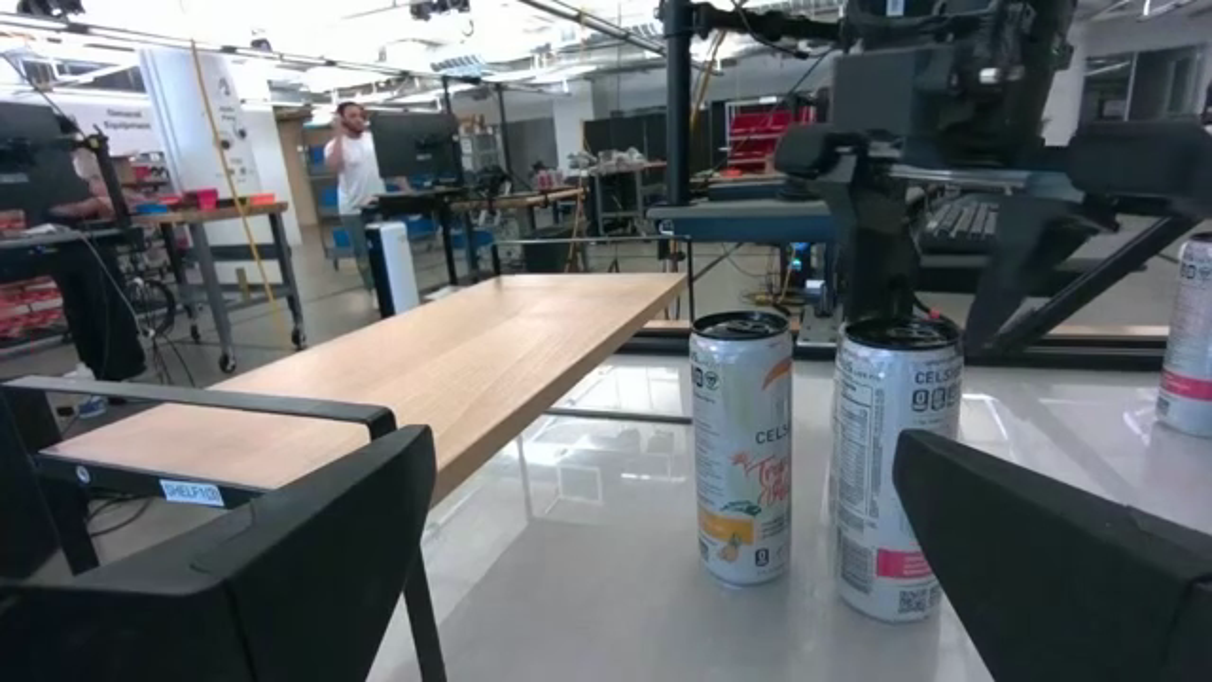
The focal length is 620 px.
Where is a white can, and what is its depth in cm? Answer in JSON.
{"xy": [743, 340], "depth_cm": 32.5}
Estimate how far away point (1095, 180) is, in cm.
22.7
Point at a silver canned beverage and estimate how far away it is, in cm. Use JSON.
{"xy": [1176, 398], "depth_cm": 50.6}
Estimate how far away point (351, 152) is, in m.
3.537
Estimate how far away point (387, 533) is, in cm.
8.7
